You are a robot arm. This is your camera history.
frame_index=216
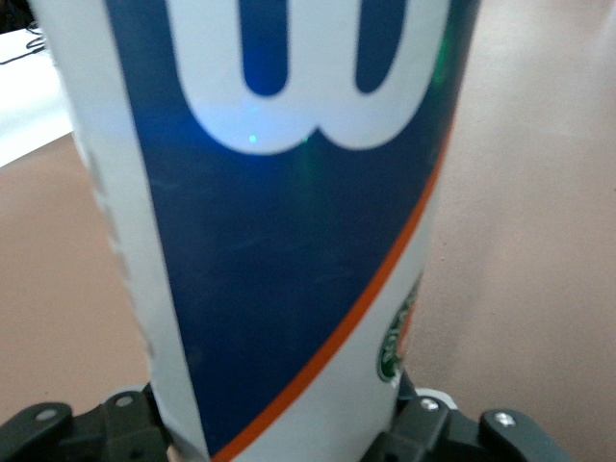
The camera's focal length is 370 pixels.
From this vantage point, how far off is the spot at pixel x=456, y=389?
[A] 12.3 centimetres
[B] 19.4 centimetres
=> B
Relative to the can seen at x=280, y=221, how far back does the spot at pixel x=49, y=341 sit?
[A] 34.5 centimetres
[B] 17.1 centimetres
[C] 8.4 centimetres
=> B
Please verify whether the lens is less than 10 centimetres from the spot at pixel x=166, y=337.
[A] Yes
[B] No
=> A
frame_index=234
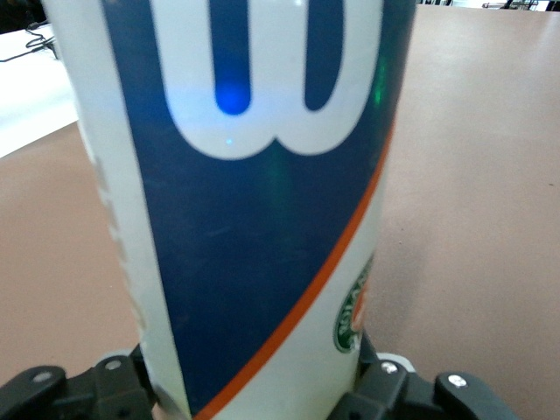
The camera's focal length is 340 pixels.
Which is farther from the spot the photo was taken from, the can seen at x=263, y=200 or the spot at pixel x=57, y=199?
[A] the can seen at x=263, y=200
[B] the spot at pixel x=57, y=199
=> B
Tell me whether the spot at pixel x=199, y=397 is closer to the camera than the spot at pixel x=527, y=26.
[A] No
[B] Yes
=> B
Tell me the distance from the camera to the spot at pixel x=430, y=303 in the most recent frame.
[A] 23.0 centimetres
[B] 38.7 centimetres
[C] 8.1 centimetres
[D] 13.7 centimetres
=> A
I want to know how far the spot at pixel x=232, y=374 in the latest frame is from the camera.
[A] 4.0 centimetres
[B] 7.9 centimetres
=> B
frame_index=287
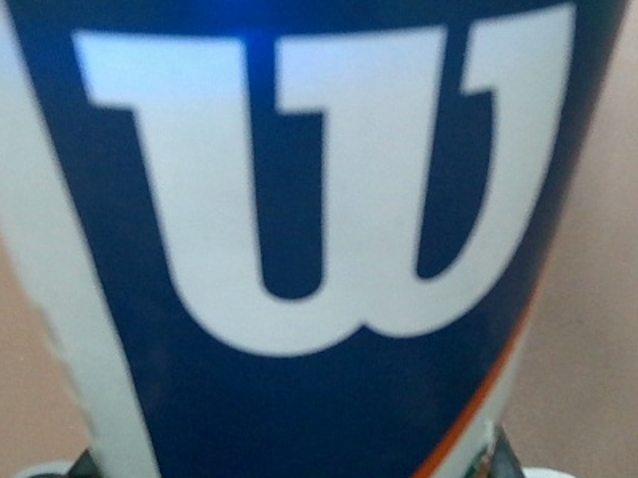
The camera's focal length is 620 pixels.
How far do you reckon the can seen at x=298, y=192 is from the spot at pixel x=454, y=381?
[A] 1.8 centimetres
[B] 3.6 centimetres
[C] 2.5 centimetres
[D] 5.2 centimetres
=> B
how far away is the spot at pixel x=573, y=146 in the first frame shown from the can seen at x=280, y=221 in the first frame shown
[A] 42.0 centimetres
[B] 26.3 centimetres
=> A
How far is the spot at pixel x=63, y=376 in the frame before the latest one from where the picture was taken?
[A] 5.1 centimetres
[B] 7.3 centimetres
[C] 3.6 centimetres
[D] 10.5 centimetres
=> D
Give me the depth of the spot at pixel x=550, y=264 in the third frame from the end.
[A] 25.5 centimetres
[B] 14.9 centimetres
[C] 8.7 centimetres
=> A
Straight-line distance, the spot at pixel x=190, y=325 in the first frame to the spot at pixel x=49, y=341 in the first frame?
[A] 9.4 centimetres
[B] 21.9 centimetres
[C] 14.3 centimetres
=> B
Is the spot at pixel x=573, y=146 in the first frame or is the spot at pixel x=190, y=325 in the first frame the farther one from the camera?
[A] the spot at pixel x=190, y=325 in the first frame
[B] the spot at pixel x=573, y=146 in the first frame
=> B
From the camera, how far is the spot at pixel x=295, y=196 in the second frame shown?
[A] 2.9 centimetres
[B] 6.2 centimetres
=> B
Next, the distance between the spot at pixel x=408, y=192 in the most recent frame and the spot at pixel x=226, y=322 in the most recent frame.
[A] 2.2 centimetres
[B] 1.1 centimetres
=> A
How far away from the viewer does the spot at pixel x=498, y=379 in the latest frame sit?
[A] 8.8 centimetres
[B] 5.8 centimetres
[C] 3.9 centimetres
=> A
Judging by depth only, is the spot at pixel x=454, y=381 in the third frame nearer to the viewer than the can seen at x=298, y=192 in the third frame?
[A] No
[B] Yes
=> A
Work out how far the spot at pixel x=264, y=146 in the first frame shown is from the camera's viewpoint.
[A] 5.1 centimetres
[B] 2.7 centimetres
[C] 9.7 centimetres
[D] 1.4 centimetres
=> A
